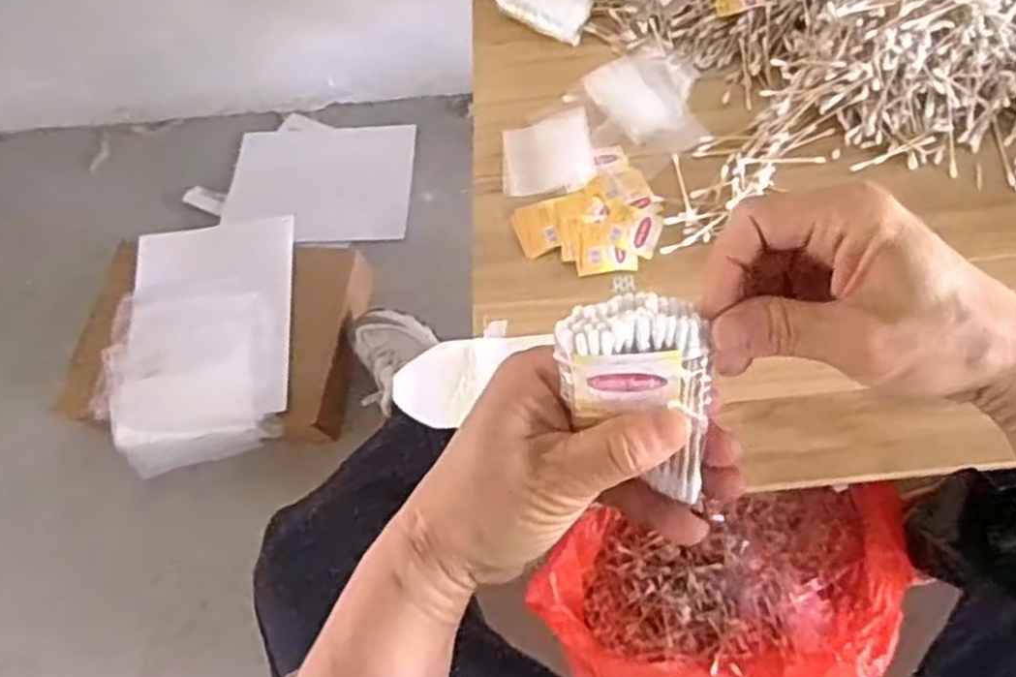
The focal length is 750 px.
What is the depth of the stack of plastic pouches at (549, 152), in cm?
67.0
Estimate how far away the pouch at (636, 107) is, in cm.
68.3
